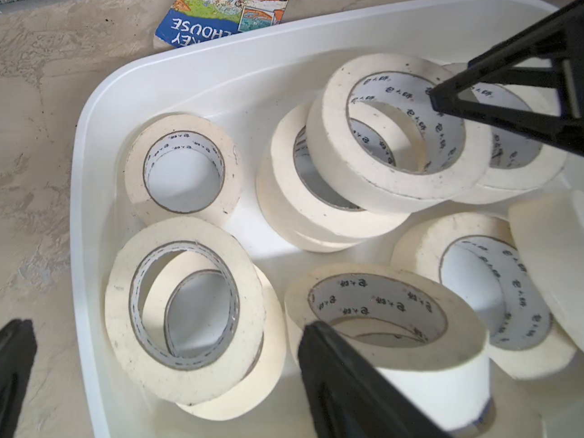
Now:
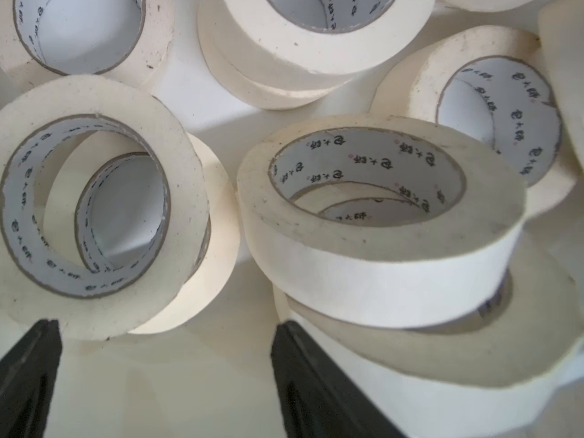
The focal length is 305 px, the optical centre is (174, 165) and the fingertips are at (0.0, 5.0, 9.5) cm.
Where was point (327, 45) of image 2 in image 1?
[346, 218]
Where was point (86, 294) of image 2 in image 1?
[177, 366]
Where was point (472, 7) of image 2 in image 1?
[455, 199]
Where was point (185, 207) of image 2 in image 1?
[250, 313]
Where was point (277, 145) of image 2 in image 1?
[315, 280]
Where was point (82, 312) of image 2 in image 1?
[174, 379]
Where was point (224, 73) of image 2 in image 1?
[275, 222]
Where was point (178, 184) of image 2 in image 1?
[245, 296]
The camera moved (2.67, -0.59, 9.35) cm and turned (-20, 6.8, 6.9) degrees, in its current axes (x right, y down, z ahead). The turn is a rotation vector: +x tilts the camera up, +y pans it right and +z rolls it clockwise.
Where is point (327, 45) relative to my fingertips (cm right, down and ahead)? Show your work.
In image 1: (346, 218)
Lens distortion: small, but non-square pixels can throw off triangulation
Depth ≈ 14.6 cm
Right of the camera ≈ 7.4 cm
Down from the camera ≈ -5.4 cm
Offset = (right, down, depth) - fingertips = (7.4, -5.4, 14.6) - (0.0, 5.0, 9.5) = (7.4, -10.4, 5.1) cm
Between the fingers? no
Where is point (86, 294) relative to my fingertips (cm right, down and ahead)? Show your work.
In image 1: (177, 366)
Lens distortion: small
Corrected for the turn = (177, 366) rotated by (20, -6.8, -6.9) degrees = (158, 238)
Shift in x = 158 - 86 = 72 px
Pixels from centre = 158 - 174 = -16 px
Depth = (focal length * move right - pixels from centre * move ahead) / shift = (305 * 2.67 - (-16) * 9.35) / 72 = (814.35 - (-149.6)) / 72 = 963.95 / 72 = 13.4 cm
Right of the camera ≈ -3.9 cm
Down from the camera ≈ 5.3 cm
Offset = (right, down, depth) - fingertips = (-3.9, 5.3, 13.4) - (0.0, 5.0, 9.5) = (-3.9, 0.3, 3.9) cm
Between the fingers? no
